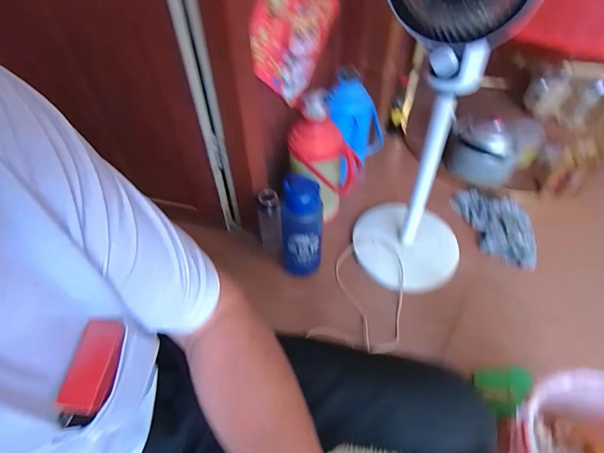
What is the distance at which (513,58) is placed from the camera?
94.8 centimetres

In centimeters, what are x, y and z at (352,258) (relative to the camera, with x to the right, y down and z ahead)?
(14.3, 8.9, 101.6)

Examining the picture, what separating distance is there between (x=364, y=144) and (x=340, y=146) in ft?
0.639

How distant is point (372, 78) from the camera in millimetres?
1188

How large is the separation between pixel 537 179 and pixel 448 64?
81.9 cm

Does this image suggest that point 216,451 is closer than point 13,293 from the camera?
No

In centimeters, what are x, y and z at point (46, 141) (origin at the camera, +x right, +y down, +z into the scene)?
(-13.9, -4.6, 19.6)

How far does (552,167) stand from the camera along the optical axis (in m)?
1.162

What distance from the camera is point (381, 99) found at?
1.262m

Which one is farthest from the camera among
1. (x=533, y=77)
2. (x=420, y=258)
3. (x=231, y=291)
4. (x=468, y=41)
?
(x=533, y=77)

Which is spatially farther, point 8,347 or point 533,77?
point 533,77

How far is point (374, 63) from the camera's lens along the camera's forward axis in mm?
1138

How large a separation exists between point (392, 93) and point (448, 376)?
106.6 cm

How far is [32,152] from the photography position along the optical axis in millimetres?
189

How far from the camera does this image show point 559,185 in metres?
1.137

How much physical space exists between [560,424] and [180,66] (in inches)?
42.14

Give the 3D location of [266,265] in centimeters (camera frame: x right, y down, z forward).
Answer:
(-10.3, 11.4, 105.7)

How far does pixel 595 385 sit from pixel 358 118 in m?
0.789

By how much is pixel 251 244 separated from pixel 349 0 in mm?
711

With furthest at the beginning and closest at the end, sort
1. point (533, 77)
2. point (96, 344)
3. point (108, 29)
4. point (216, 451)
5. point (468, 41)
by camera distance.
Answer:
1. point (533, 77)
2. point (108, 29)
3. point (468, 41)
4. point (216, 451)
5. point (96, 344)

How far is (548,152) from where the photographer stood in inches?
47.80

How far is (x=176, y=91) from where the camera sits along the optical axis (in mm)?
866

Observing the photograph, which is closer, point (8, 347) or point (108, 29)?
point (8, 347)
